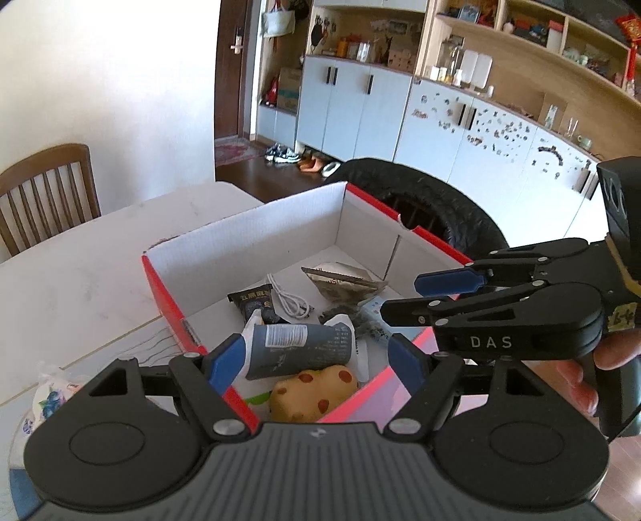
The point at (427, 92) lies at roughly 1.585 m from the camera.
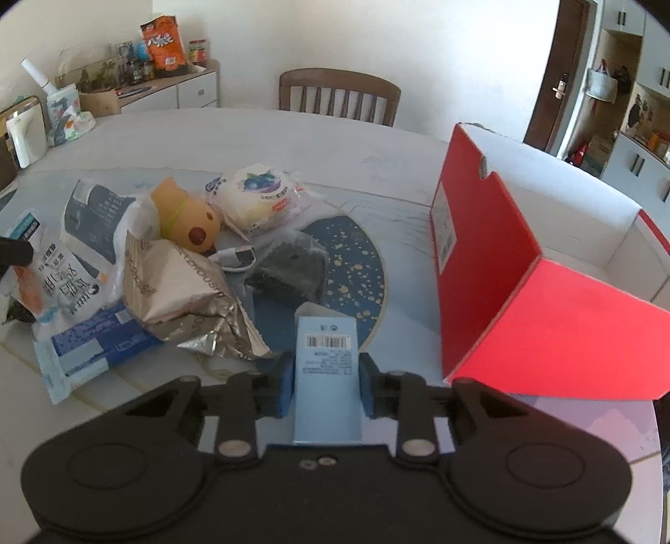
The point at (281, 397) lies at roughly 0.099 m from the camera.
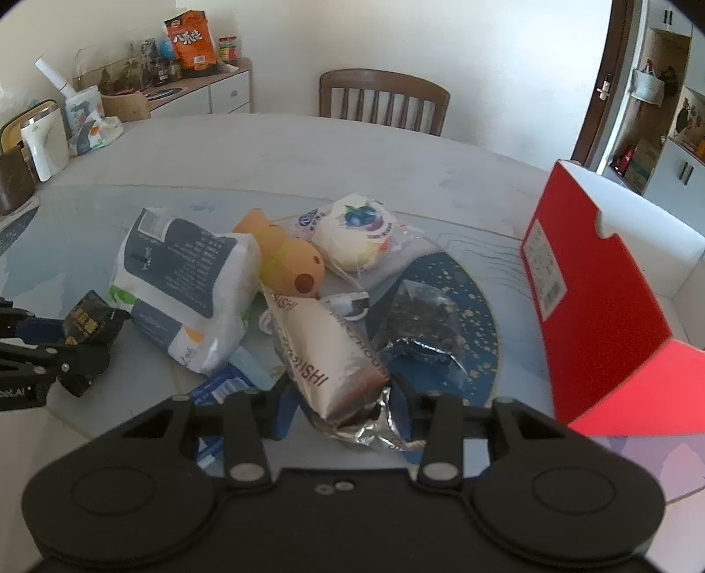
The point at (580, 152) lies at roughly 2.311 m from the camera.
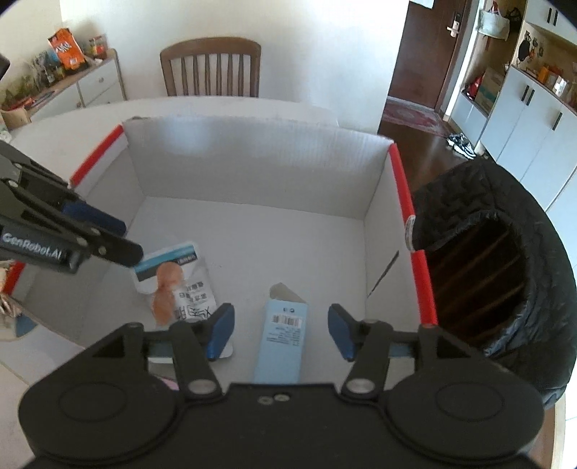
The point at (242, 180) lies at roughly 0.287 m from the camera.
